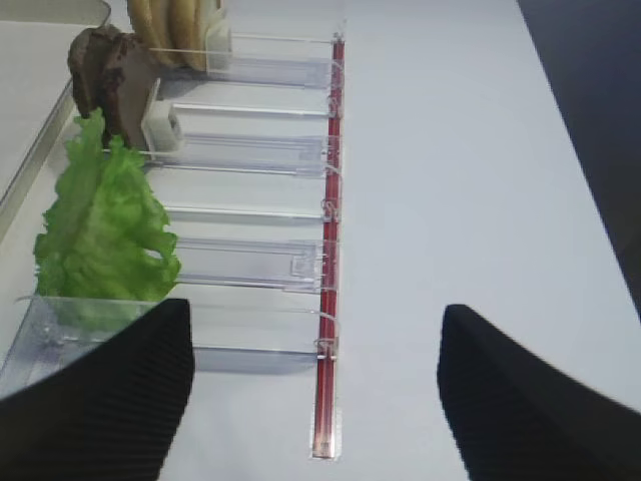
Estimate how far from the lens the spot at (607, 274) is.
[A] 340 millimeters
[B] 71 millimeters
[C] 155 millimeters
A
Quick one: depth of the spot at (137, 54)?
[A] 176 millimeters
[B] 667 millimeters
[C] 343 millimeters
C
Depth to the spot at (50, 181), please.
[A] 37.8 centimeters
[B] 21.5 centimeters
A
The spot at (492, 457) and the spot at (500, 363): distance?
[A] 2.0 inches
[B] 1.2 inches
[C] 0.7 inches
C
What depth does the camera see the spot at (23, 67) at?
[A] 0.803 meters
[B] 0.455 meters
B
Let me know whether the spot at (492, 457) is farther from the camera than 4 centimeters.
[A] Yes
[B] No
A
